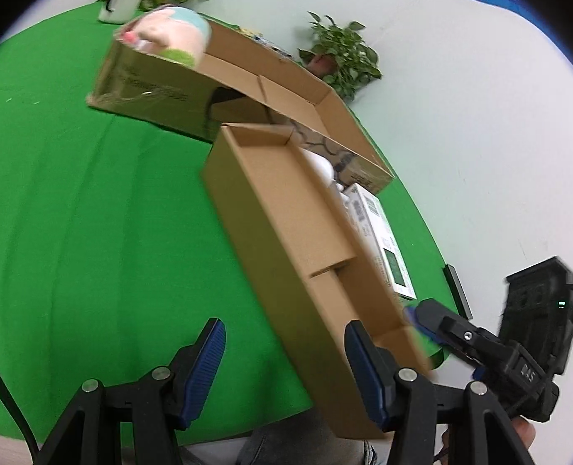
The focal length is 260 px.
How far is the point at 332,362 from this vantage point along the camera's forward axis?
0.138 meters

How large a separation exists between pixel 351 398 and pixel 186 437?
102 mm

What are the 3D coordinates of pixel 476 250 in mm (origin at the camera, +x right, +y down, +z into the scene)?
(569, 39, 606)

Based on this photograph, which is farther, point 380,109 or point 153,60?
point 380,109

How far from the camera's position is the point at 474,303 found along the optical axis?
1.898 ft

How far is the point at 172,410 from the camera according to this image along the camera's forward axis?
0.055 metres

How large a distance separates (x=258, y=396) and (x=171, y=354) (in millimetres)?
61

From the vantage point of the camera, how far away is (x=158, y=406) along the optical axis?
0.052 m

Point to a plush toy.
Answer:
(170, 35)

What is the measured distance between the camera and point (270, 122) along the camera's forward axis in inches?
9.53

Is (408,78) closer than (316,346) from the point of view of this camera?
No

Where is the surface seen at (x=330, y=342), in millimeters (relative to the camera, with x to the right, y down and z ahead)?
(26, 64, 138)

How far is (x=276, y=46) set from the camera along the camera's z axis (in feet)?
2.899

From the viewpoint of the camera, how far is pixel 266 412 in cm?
13.2

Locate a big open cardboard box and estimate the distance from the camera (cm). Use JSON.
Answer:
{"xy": [283, 89], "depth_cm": 51.6}

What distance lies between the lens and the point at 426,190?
0.773 m

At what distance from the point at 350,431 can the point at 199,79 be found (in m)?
0.298

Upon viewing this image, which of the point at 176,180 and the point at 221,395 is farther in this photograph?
the point at 176,180

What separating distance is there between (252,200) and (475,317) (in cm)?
74.7
